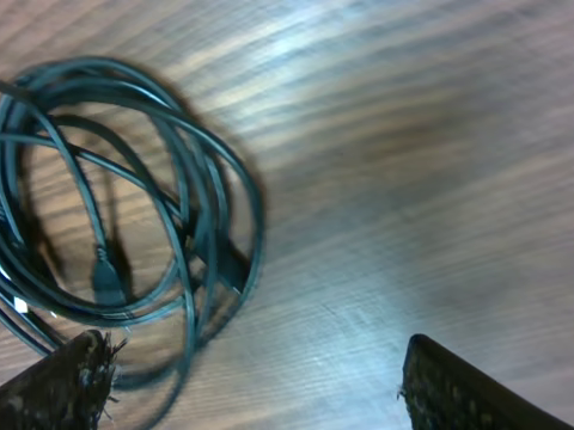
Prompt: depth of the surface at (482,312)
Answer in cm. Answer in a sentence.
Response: The camera sees the surface at (482,312) at a depth of 16.0 cm.

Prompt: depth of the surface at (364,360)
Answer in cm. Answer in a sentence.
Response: The camera sees the surface at (364,360) at a depth of 17.5 cm.

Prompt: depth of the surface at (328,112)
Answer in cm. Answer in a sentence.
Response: The camera sees the surface at (328,112) at a depth of 14.5 cm.

